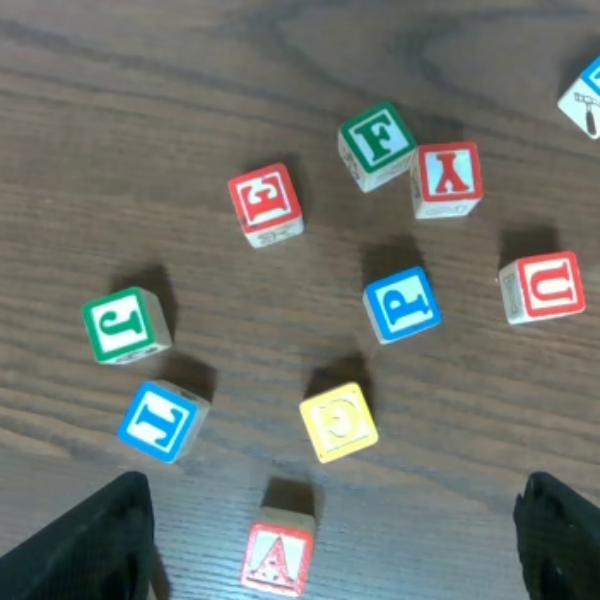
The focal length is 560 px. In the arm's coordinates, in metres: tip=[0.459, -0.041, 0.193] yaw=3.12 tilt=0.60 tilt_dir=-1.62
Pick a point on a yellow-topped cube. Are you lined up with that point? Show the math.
Yellow-topped cube: at (335, 412)
Where the gripper would land if it went straight down: (320, 430)
Gap right in the picture ≈ 0.008 m
Gap up in the picture ≈ 0.008 m
Picture right, in the arm's axes = (cos(yaw), sin(yaw)) = (cos(3.12), sin(3.12)) = (-1.000, 0.022)
Picture up, in the arm's axes = (-sin(yaw), cos(yaw)) = (-0.022, -1.000)
Move = gap right · picture right + gap up · picture up = 0.008 · (-1.000, 0.022) + 0.008 · (-0.022, -1.000) = (-0.008, -0.008) m
Goal = tip + move = (0.459, -0.041) + (-0.008, -0.008) = (0.451, -0.049) m
Length of the move = √((-0.008)² + (-0.008)²) = 0.011 m
Lined up (within 0.02 m)? 0.011 < 0.02, so yes
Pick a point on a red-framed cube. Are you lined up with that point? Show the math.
Red-framed cube: at (264, 195)
Where the gripper would land if it went straight down: (320, 430)
Gap right in the picture ≈ -0.029 m
Gap up in the picture ≈ 0.112 m
Picture right, in the arm's axes = (cos(yaw), sin(yaw)) = (cos(3.12), sin(3.12)) = (-1.000, 0.022)
Picture up, in the arm's axes = (-sin(yaw), cos(yaw)) = (-0.022, -1.000)
Move = gap right · picture right + gap up · picture up = -0.029 · (-1.000, 0.022) + 0.112 · (-0.022, -1.000) = (0.027, -0.113) m
Goal = tip + move = (0.459, -0.041) + (0.027, -0.113) = (0.486, -0.154) m
Length of the move = √(0.027² + (-0.113)²) = 0.116 m
Lined up (within 0.02 m)? 0.116 ≥ 0.02, so no
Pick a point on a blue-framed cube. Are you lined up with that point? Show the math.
Blue-framed cube: at (400, 300)
Where the gripper would land if it went straight down: (320, 430)
Gap right in the picture ≈ 0.038 m
Gap up in the picture ≈ 0.062 m
Picture right, in the arm's axes = (cos(yaw), sin(yaw)) = (cos(3.12), sin(3.12)) = (-1.000, 0.022)
Picture up, in the arm's axes = (-sin(yaw), cos(yaw)) = (-0.022, -1.000)
Move = gap right · picture right + gap up · picture up = 0.038 · (-1.000, 0.022) + 0.062 · (-0.022, -1.000) = (-0.039, -0.061) m
Goal = tip + move = (0.459, -0.041) + (-0.039, -0.061) = (0.420, -0.102) m
Length of the move = √((-0.039)² + (-0.061)²) = 0.072 m
Lined up (within 0.02 m)? 0.072 ≥ 0.02, so no
